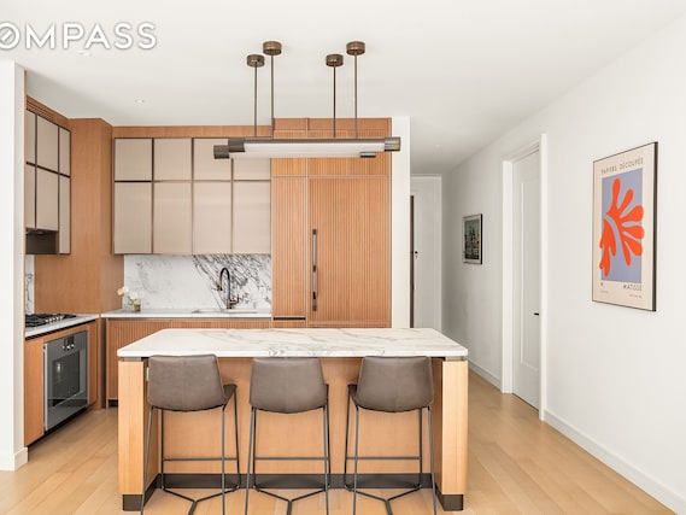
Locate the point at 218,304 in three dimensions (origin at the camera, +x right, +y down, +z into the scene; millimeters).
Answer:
(-1336, 505, 5688)

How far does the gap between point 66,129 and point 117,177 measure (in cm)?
63

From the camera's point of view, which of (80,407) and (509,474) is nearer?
(509,474)

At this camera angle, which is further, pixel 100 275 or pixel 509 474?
pixel 100 275

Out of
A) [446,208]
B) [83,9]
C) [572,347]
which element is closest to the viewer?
[83,9]

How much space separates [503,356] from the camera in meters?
5.75

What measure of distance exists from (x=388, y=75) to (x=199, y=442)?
2.79 m

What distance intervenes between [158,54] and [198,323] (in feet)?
8.19

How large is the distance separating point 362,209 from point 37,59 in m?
2.75

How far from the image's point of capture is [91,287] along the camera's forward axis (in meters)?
4.94

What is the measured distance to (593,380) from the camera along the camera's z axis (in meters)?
3.93

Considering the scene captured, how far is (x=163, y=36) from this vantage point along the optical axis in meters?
3.15

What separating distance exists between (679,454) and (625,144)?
6.26 feet

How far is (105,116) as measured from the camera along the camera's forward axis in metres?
4.89

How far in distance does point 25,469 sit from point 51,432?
70cm

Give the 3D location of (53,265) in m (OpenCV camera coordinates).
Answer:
(-2.73, 0.08, 4.95)

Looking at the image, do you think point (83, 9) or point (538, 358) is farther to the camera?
point (538, 358)

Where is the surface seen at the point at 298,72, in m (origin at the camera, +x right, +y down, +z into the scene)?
(-0.32, -1.31, 3.78)

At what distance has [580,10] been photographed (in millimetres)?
2888

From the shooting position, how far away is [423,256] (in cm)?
846

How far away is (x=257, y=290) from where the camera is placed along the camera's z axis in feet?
18.8

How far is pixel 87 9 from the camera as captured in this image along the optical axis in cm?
279

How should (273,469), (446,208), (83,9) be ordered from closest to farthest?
1. (83,9)
2. (273,469)
3. (446,208)
